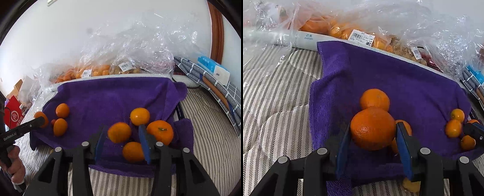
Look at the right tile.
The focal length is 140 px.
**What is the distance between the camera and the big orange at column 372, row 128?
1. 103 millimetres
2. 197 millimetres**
1.

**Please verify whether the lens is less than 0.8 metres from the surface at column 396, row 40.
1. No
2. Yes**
2.

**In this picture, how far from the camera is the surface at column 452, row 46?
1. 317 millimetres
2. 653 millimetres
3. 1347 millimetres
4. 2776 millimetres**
1.

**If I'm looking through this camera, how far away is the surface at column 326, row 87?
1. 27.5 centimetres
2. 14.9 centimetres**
2.

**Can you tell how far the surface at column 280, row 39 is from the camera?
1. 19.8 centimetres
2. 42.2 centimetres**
1.

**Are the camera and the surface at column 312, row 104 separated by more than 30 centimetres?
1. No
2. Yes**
1.

